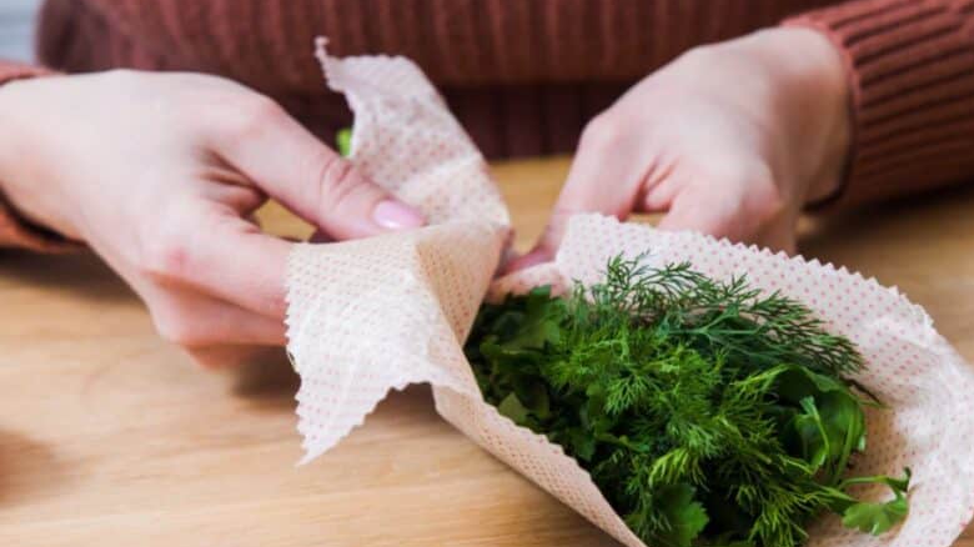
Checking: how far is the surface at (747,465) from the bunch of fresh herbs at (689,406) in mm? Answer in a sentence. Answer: They're about 25 mm apart.
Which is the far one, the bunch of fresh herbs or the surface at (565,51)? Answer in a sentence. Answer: My answer is the surface at (565,51).
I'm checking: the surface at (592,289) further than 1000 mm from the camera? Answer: No
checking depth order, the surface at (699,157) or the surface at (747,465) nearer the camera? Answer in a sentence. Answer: That would be the surface at (747,465).
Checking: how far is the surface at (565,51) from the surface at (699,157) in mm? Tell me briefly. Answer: approx 184 mm
